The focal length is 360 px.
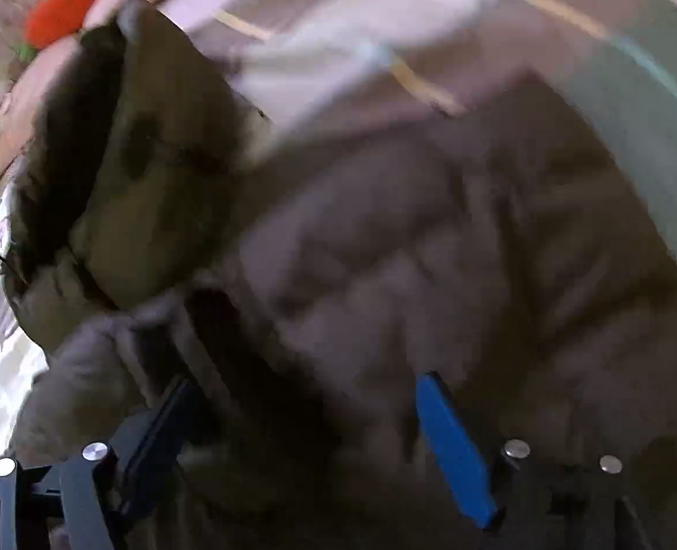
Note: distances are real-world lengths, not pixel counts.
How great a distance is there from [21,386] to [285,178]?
1.478ft

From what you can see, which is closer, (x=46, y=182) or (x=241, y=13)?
(x=46, y=182)

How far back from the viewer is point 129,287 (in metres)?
0.210

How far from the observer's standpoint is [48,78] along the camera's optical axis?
1.828 ft

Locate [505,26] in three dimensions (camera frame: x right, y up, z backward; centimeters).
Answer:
(16.8, 24.1, -25.8)

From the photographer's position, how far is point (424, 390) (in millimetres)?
106

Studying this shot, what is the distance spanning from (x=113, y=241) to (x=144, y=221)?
0.088ft

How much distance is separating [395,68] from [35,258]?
0.349 m

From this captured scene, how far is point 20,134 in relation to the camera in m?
0.564

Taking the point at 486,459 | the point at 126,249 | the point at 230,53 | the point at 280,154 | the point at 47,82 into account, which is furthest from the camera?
the point at 47,82

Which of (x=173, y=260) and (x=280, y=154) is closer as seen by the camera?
(x=173, y=260)

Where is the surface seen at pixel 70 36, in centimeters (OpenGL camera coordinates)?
(-71.1, 67.1, -60.1)

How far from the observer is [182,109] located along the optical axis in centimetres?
20.9

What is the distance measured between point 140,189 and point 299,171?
11.8cm

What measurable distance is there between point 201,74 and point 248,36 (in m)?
0.219

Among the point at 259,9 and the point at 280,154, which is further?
the point at 259,9

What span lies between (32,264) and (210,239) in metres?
0.169

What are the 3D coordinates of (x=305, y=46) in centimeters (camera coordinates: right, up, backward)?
(-3.1, 24.7, -32.8)

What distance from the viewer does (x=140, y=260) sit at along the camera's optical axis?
0.685 ft

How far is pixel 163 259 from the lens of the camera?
0.698ft

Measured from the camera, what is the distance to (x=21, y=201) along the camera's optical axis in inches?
8.10

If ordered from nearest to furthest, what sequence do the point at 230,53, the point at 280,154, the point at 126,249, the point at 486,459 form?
the point at 486,459
the point at 126,249
the point at 280,154
the point at 230,53

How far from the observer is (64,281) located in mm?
211
